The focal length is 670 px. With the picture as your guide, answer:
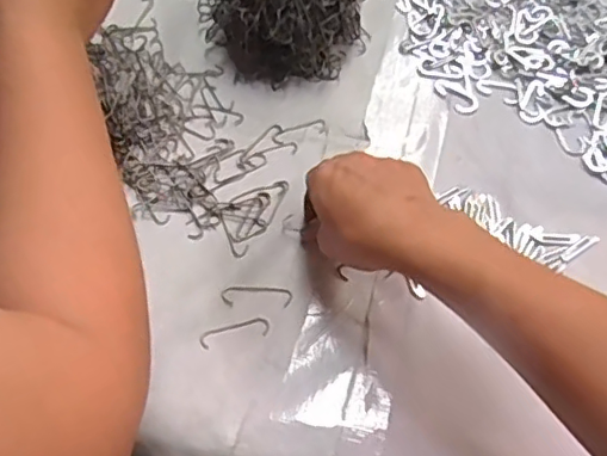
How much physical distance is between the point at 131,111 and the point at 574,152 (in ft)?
1.08

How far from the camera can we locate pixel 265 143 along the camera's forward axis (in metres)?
0.50

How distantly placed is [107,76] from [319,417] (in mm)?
306

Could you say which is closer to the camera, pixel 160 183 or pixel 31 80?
pixel 31 80

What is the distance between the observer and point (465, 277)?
323mm

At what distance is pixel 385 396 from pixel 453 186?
16.5 cm

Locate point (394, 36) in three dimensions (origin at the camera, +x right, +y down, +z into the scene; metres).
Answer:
(0.075, -0.157, 0.553)

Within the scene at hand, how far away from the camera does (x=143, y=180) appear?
478 millimetres

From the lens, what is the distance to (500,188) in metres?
0.48

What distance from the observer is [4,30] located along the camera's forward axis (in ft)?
1.11

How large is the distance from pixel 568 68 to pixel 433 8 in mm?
121

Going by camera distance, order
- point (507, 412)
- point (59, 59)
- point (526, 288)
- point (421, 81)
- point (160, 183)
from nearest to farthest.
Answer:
point (526, 288)
point (59, 59)
point (507, 412)
point (160, 183)
point (421, 81)

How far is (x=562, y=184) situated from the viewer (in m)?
0.48

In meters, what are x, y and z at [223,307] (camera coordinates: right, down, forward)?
(-0.051, 0.051, 0.434)

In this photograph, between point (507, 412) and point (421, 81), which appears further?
point (421, 81)

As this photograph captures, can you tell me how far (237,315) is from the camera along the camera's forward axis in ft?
1.42

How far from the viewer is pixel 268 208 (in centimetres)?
46.9

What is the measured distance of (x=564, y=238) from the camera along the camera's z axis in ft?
1.50

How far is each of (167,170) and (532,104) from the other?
0.28 m

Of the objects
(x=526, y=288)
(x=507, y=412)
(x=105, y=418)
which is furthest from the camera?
(x=507, y=412)

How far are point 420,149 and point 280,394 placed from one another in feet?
0.68

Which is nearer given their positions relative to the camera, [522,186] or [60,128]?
[60,128]

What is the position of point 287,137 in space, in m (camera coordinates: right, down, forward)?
(-0.011, -0.067, 0.502)
